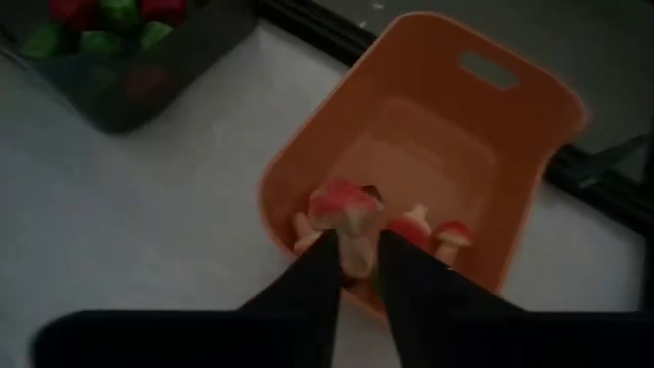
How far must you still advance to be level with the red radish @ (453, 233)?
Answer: 4.0in
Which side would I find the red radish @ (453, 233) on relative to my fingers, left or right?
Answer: right
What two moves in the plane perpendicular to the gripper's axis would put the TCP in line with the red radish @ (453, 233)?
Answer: right 2.9in; down 2.1in
